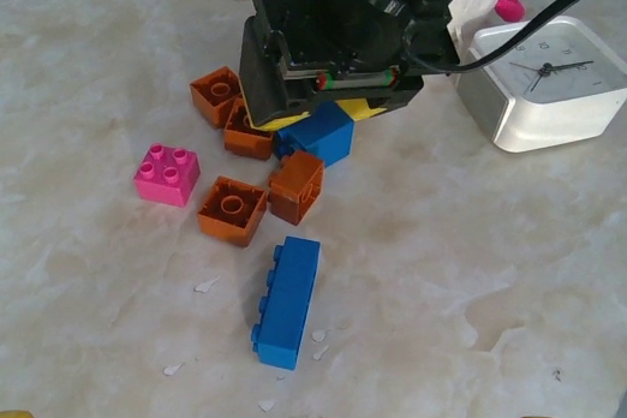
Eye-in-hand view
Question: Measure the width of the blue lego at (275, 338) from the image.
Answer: roughly 0.9 inches

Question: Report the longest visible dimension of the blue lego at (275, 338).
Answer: roughly 2.7 inches

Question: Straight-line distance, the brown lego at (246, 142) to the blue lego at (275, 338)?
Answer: roughly 5.7 inches

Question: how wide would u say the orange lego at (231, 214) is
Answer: roughly 1.4 inches

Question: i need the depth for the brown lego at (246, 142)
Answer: roughly 12.3 inches

